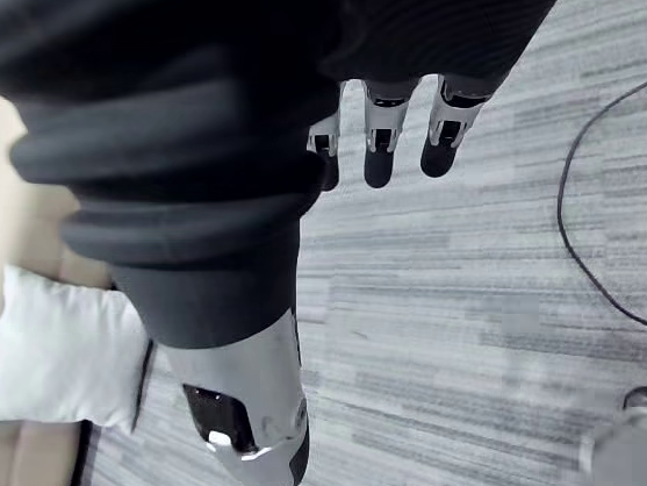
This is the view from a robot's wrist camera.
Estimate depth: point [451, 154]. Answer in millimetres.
168

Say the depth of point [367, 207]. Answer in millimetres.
740

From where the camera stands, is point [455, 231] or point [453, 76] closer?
point [453, 76]

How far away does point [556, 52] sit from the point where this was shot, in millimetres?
619

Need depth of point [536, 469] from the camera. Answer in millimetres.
480

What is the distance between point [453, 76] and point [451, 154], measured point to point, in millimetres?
80

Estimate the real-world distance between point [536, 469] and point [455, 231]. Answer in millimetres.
375

